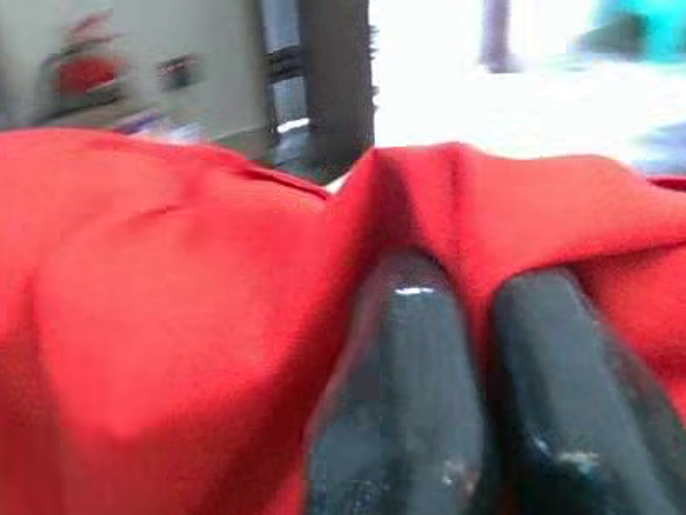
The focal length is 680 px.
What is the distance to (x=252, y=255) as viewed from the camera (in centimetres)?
11.6

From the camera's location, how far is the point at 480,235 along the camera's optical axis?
75 millimetres

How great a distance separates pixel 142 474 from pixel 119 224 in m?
0.065

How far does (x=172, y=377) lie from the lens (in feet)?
0.319

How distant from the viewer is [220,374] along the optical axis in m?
0.094

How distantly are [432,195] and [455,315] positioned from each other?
20 mm

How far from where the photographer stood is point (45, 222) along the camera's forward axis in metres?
0.156

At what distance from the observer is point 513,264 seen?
71 mm

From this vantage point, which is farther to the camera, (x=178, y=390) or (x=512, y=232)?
(x=178, y=390)

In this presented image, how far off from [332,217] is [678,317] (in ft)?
0.158

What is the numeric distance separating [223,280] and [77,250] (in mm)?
41

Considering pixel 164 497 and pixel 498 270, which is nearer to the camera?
pixel 498 270

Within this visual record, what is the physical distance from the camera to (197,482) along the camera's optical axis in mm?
94

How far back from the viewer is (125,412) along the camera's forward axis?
0.318 ft

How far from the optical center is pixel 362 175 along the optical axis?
88 mm

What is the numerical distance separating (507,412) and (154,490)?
0.057 m

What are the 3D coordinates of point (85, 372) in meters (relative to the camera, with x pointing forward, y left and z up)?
(0.106, 0.040, -0.018)

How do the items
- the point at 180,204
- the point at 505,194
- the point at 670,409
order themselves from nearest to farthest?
the point at 670,409
the point at 505,194
the point at 180,204

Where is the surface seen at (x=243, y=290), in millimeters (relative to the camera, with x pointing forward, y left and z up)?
(107, 16, -5)

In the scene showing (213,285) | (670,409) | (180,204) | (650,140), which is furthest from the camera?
(650,140)

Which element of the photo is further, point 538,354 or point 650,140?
point 650,140

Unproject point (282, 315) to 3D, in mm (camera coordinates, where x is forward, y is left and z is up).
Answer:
(95, 8, -8)
